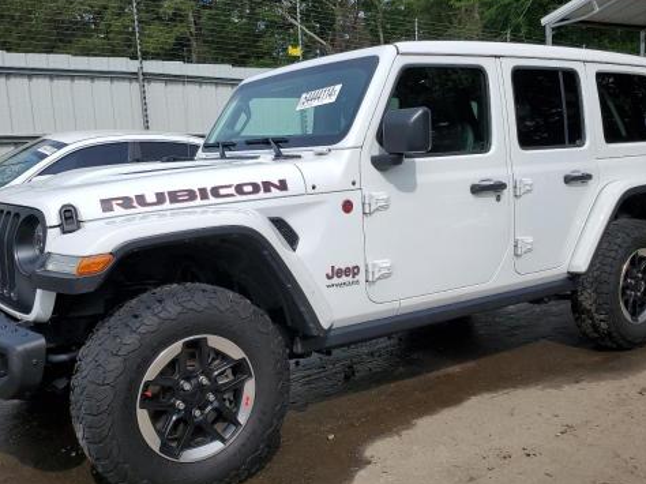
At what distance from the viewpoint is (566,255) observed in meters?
4.49

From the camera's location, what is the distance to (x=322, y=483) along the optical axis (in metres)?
3.16

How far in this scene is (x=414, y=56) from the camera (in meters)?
3.73

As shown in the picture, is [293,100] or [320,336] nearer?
[320,336]

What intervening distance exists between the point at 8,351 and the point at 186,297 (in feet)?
2.38

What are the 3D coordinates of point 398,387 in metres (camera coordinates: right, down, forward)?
(0.48, 0.93, 4.42)

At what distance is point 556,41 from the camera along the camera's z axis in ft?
60.6

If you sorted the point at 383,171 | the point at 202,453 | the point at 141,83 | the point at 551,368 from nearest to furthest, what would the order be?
1. the point at 202,453
2. the point at 383,171
3. the point at 551,368
4. the point at 141,83

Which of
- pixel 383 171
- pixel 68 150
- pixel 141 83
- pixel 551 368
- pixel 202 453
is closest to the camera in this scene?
pixel 202 453

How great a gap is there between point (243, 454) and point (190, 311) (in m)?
0.71

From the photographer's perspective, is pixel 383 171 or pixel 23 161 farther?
pixel 23 161

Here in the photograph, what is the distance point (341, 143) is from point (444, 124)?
29.7 inches

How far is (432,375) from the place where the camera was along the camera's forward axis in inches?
182

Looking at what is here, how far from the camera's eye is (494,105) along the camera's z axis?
4.04 metres

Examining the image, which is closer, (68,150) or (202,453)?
(202,453)

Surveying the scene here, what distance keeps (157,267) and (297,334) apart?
76 cm

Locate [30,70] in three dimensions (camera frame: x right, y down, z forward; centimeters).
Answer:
(-424, -248, 1004)

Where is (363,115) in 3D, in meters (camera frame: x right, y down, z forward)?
(0.20, -0.63, 3.49)

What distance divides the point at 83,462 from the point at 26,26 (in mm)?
11781

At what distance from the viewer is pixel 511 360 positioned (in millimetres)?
4883

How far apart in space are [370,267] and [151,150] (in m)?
4.31

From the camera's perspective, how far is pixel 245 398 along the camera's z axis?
307 cm

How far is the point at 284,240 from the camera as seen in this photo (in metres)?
3.15
